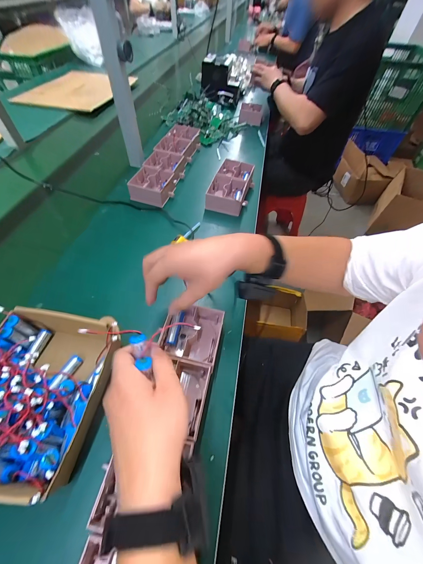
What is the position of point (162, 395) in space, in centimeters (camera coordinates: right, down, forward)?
(-5.0, 11.7, 23.4)

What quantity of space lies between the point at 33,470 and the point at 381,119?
7.962ft

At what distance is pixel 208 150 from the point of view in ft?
2.756

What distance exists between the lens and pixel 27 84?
1.270 m

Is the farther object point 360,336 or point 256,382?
point 256,382

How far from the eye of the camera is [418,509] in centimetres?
21.9

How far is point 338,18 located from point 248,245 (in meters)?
0.982

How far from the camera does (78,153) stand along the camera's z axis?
0.775m

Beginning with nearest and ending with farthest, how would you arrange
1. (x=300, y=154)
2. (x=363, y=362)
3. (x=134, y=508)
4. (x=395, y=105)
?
(x=134, y=508) → (x=363, y=362) → (x=300, y=154) → (x=395, y=105)

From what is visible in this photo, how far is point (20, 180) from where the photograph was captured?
22.25 inches

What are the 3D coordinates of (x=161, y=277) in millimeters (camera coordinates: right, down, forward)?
(-73, -6, 331)

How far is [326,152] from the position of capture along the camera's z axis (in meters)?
1.253

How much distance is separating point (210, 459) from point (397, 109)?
7.590ft

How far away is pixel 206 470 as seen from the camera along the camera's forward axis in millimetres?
326

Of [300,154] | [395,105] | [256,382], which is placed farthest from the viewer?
[395,105]

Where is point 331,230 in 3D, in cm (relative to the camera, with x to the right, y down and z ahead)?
(99.6, -42.7, 188.2)

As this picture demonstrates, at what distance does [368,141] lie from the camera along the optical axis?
1728mm

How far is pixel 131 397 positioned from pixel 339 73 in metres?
1.063

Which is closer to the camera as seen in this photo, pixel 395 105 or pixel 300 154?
pixel 300 154

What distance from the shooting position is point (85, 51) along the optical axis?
130.2cm

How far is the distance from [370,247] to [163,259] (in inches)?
12.37

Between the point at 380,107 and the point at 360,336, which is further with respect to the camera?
the point at 380,107

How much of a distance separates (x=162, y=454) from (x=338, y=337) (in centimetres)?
107.1
